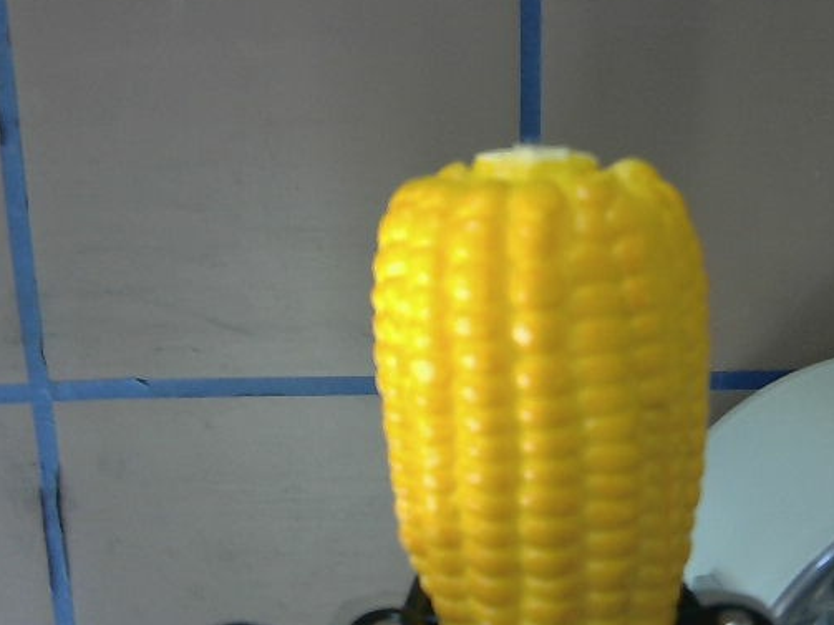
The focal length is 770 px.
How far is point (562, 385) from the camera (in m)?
0.099
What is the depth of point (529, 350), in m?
0.098
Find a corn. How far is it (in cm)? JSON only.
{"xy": [539, 295], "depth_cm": 9.7}
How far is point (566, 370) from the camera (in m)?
0.099
